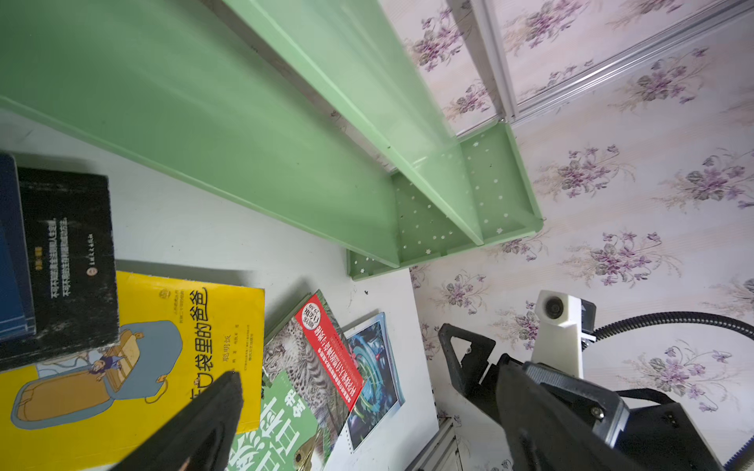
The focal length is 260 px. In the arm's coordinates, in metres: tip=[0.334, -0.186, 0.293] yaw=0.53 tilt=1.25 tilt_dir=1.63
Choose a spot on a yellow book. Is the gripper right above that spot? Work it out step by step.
Yellow book: at (82, 406)
Going straight down, the gripper lands at: (128, 393)
Gap right in the picture: about -0.026 m
Gap up in the picture: about -0.009 m
Picture right, in the arm's axes = (cos(yaw), sin(yaw)) = (cos(0.53), sin(0.53)) = (0.863, 0.506)
Picture up, in the arm's axes = (-sin(yaw), cos(yaw)) = (-0.506, 0.863)
Move = gap right * picture right + gap up * picture up = -0.026 * (0.863, 0.506) + (-0.009) * (-0.506, 0.863) = (-0.018, -0.021) m
New position = tip + move = (0.334, -0.186) + (-0.018, -0.021) = (0.316, -0.207) m
Distance to move = sqrt((-0.018)^2 + (-0.021)^2) = 0.028 m
Lined up (within 0.02 m)? 0.028 >= 0.02, so no
